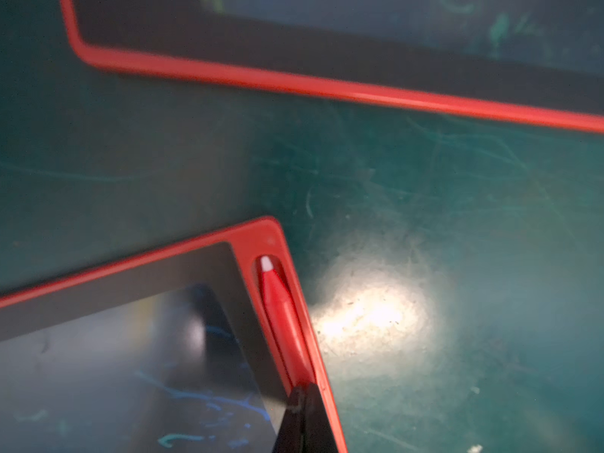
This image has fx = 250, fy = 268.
Forward distance along the approach axis, fingertips to the tablet @ column 564, row 63? Report lengths in m. Reply in plain English. -> Around 0.018 m forward.
Estimate the left/right move needed to align the gripper with the red stylus. Report lengths in m. Reply in plain English. -> Approximately 0.008 m left.
Which horizontal and vertical shift centers the end effector on the tablet @ column 564, row 63? Report lengths in m. Reply in plain English. -> Go 0.069 m right and 0.098 m up.
